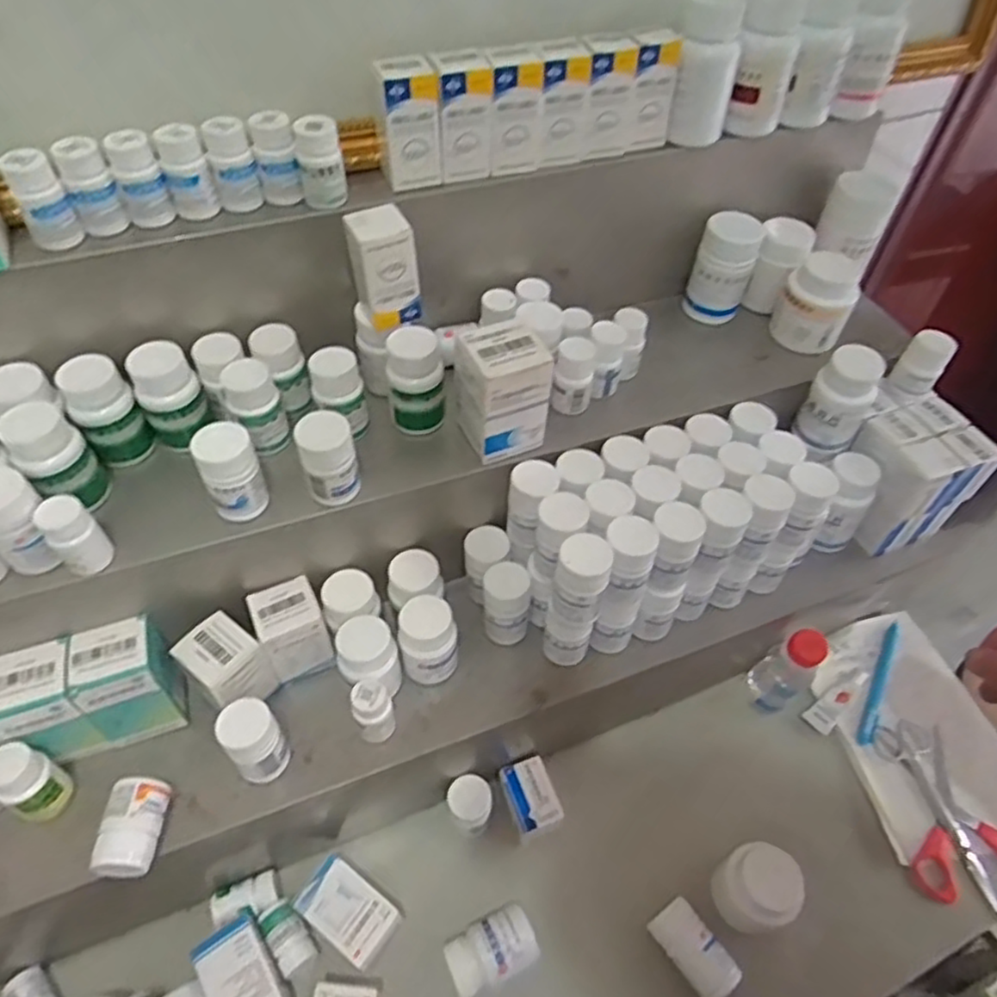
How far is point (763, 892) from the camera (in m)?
0.477
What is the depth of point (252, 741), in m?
0.419
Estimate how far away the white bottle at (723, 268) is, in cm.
54.8
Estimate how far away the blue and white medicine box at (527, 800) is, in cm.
54.7
